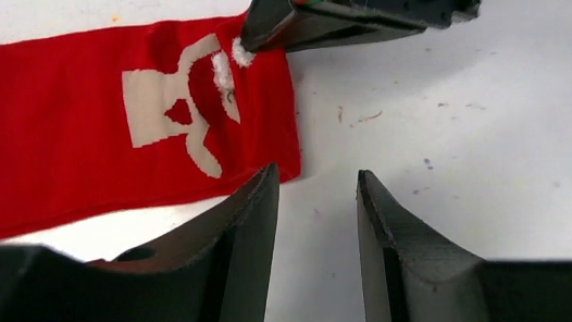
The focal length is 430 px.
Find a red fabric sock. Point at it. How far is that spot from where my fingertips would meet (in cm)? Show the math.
Where the fingertips would meet: pixel (317, 178), depth ≈ 14.9 cm
Red fabric sock: pixel (114, 119), depth ≈ 18.1 cm
Forward = object depth - fingertip depth = 18.1 - 14.9 = 3.2 cm
Right of the fingertips ≈ -8.8 cm
Down from the fingertips ≈ -2.1 cm
Straight-line distance = √(forward² + right² + down²) = √(3.2² + (-8.8)² + (-2.1)²) = 9.6 cm
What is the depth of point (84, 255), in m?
0.18
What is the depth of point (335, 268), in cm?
19.9
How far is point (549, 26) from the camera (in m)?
0.26
